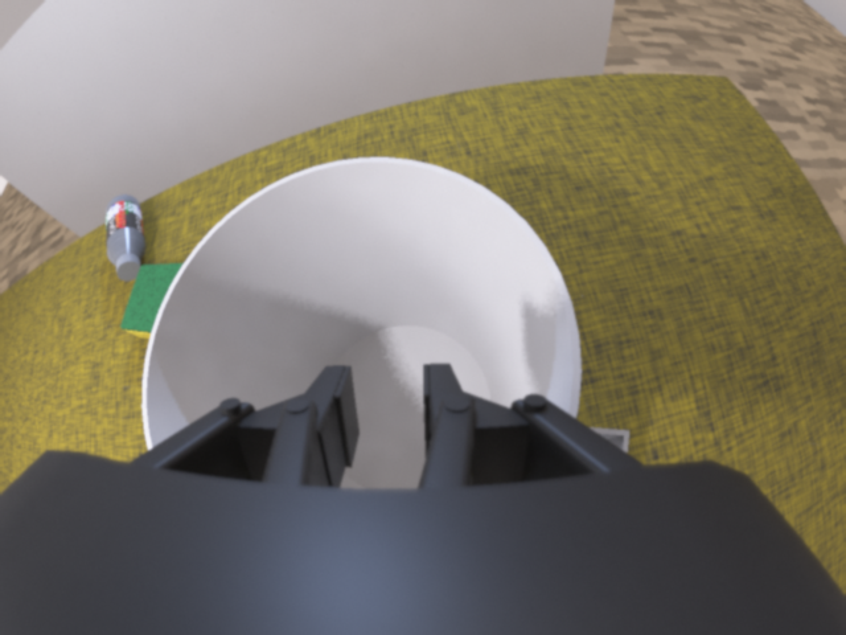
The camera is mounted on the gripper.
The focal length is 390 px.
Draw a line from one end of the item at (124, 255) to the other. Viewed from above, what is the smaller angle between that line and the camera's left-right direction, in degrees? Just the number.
56
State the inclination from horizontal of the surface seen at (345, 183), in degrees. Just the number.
82
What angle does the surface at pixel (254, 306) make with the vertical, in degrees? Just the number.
10
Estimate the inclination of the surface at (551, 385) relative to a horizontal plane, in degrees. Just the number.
81
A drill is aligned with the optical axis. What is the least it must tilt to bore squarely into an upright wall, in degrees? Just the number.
67
